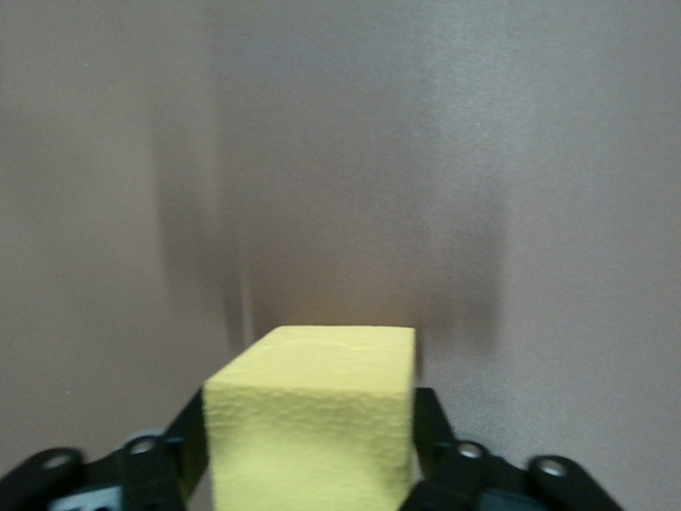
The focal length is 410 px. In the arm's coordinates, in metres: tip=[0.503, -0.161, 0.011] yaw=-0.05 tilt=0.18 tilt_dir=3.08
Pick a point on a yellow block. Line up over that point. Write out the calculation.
Yellow block: at (309, 412)
Where the gripper would land: (317, 416)
Gap right in the picture ≈ 0.011 m
Gap up in the picture ≈ 0.025 m
Picture right, in the arm's axes = (cos(yaw), sin(yaw)) = (cos(-0.05), sin(-0.05)) = (0.999, -0.050)
Picture up, in the arm's axes = (-sin(yaw), cos(yaw)) = (0.050, 0.999)
Move = gap right × picture right + gap up × picture up = 0.011 × (0.999, -0.050) + 0.025 × (0.050, 0.999) = (0.012, 0.024) m
Goal = tip + move = (0.503, -0.161) + (0.012, 0.024) = (0.515, -0.137) m
Distance to move = √(0.012² + 0.024²) = 0.027 m
Lined up to begin with (within 0.02 m)? 0.027 ≥ 0.02, so no
